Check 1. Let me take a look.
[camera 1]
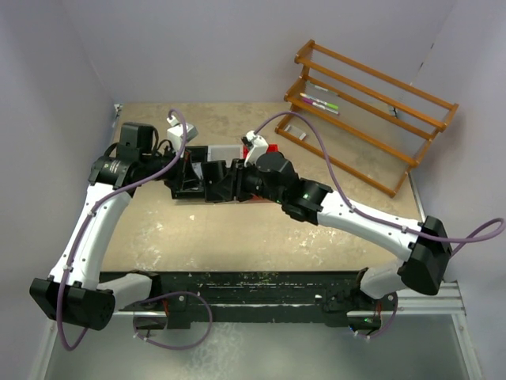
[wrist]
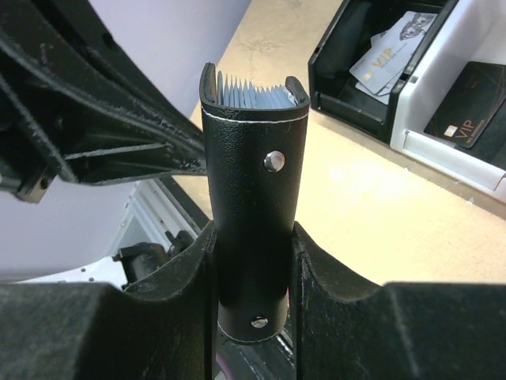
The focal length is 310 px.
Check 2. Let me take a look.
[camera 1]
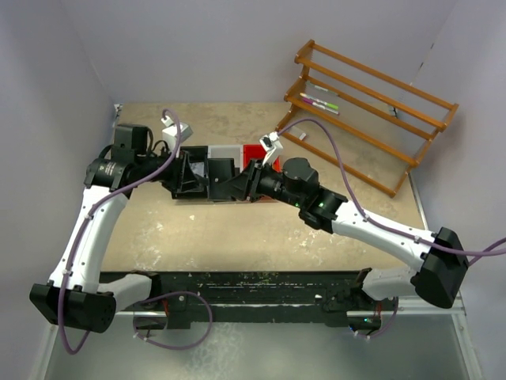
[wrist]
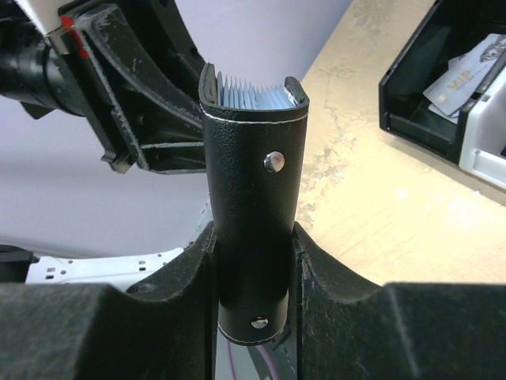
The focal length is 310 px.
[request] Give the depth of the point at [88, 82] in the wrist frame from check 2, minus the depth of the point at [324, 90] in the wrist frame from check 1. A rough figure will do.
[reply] -223 millimeters
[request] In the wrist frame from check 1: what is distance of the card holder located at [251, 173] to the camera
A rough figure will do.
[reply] roughly 93 millimeters
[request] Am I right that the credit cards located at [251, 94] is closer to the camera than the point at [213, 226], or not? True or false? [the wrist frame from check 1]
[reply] true
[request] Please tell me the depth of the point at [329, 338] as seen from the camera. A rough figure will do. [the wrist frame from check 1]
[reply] roughly 66 millimeters
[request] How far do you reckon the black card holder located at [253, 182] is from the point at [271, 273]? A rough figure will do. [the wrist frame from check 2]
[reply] roughly 40 millimeters
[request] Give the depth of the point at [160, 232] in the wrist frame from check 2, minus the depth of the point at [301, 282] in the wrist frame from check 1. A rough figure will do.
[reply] 650 millimeters
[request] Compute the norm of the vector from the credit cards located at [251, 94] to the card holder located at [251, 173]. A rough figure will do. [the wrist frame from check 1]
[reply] roughly 37 millimeters
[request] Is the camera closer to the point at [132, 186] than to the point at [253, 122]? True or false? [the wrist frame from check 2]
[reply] false
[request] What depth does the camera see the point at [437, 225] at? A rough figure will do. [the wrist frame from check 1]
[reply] roughly 323 millimeters
